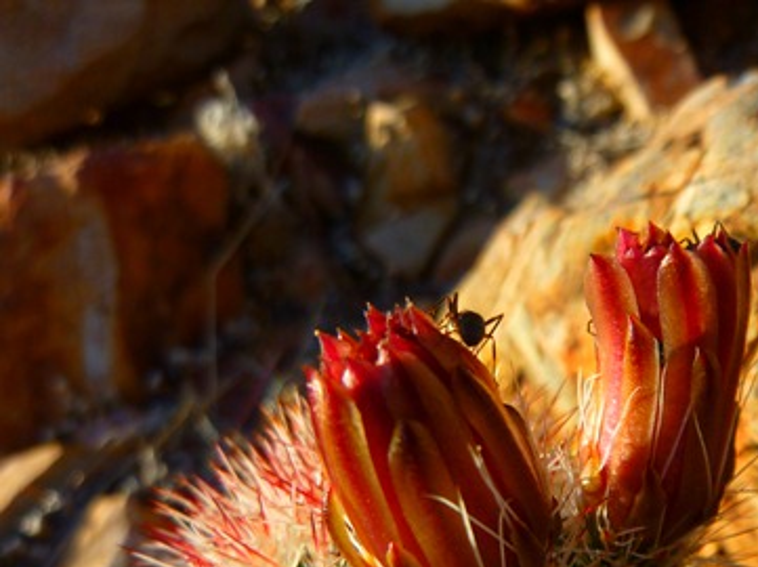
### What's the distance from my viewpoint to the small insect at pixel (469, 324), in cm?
about 13 cm

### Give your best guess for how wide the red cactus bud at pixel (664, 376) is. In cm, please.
about 1 cm

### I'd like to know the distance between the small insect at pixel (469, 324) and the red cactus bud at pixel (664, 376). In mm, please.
about 18 mm

